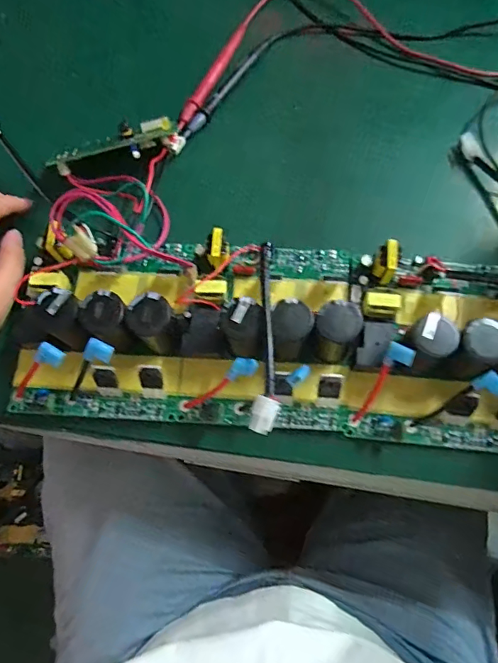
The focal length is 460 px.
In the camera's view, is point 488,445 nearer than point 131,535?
Yes

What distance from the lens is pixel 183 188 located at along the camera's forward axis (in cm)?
43.2

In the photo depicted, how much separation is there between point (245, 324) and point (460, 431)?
0.556ft

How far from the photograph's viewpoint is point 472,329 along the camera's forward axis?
29.2cm

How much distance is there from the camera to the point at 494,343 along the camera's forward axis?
0.288 m

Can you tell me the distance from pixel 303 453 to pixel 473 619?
0.972ft

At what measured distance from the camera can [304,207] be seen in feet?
1.496

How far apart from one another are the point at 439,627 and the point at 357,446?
10.03 inches

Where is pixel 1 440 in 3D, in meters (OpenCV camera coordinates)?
(-0.494, 0.219, 0.927)

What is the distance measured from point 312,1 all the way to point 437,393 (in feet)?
1.287

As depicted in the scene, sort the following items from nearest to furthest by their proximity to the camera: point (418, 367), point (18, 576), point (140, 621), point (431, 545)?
point (418, 367) → point (140, 621) → point (431, 545) → point (18, 576)

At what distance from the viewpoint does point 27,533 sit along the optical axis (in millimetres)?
731

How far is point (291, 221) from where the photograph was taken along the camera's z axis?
0.460 meters

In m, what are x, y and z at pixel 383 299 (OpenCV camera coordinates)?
(0.095, -0.023, 0.327)

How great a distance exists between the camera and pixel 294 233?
0.463 metres

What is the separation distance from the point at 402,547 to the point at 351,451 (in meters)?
0.220

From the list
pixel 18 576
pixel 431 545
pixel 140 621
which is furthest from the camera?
pixel 18 576

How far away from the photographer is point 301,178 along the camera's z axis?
449 millimetres

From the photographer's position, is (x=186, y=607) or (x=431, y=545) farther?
(x=431, y=545)

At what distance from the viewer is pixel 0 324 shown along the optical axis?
35.1 centimetres

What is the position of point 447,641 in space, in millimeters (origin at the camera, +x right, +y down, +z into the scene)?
(188, 294, 439)

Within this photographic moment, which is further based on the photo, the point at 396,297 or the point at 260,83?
the point at 260,83

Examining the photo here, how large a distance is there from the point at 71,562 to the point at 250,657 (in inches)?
8.68
